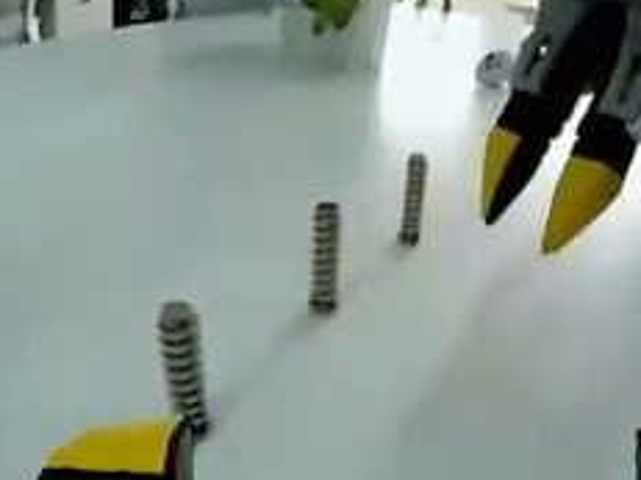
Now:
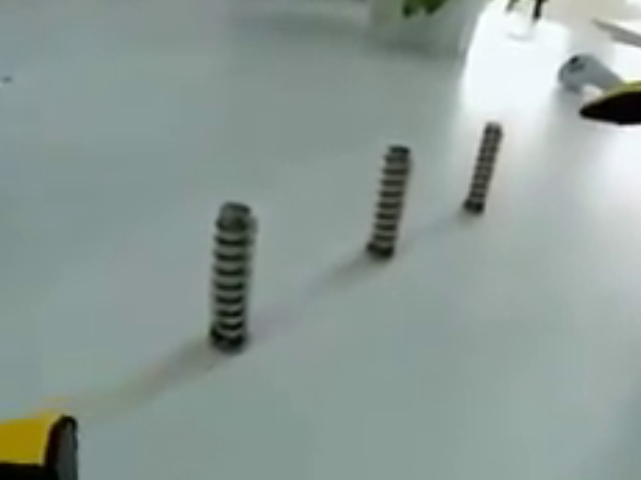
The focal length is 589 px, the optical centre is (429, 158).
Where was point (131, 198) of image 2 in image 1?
[72, 284]
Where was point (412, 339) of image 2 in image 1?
[368, 393]
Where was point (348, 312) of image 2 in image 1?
[302, 374]
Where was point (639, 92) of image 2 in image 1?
moved
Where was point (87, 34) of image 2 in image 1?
[3, 100]
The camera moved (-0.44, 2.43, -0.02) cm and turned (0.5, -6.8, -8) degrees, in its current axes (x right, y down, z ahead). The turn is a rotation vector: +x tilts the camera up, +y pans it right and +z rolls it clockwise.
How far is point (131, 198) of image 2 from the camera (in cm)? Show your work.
Match in image 1: (72, 284)
Lens distortion: too large to triangulate
Depth: about 30.4 cm
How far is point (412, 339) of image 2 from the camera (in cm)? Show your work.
Match in image 1: (368, 393)
Lens distortion: too large to triangulate
Depth: about 24.4 cm
